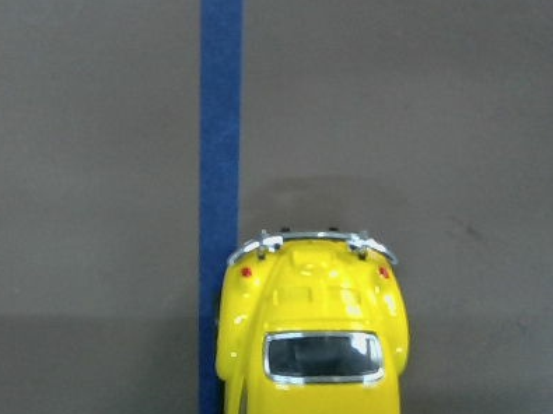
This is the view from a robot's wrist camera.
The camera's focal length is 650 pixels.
Give me the direct distance from the surface at (90, 269) to the surface at (424, 95). (in centimetres) Digits only.
9.3
Give me the direct distance from the surface at (535, 3) to the surface at (39, 406). (in centimetres) Digits only.
16.0
Give me the direct distance from the surface at (367, 265) to the surface at (132, 340). (in centimetres) Digits only.
6.5
In this picture, how far from the camera is the surface at (39, 406) (centimetres)? Digits only.
16.9
What's the camera's distance to the surface at (367, 265) (centimetres)? Digits only.
15.0
Give me the range from the camera to the surface at (132, 340). (in centimetres) Digits only.
16.7
